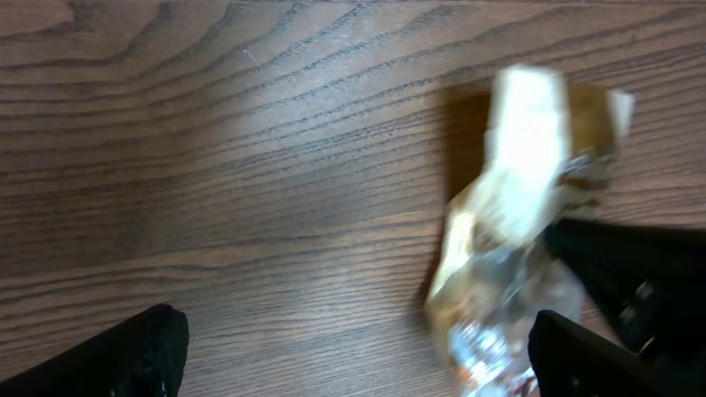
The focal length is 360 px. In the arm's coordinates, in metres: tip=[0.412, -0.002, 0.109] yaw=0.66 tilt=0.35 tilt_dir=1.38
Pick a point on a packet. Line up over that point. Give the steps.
Packet: pixel (559, 121)
Spot straight below the gripper: (297, 214)
Error right in the picture: about 0.147 m
Error up in the picture: about 0.053 m
Picture right, in the arm's axes = (cos(yaw), sin(yaw)) = (cos(0.66), sin(0.66)) = (0.790, 0.613)
Picture up, in the arm's axes = (-sin(yaw), cos(yaw)) = (-0.613, 0.790)
Move = error right * picture right + error up * picture up = 0.147 * (0.790, 0.613) + 0.053 * (-0.613, 0.790) = (0.084, 0.132) m
New position = tip + move = (0.412, -0.002) + (0.084, 0.132) = (0.496, 0.130) m
Length of the move = sqrt(0.084^2 + 0.132^2) = 0.156 m
Already lined up (within 0.02 m)? 0.156 >= 0.02, so no
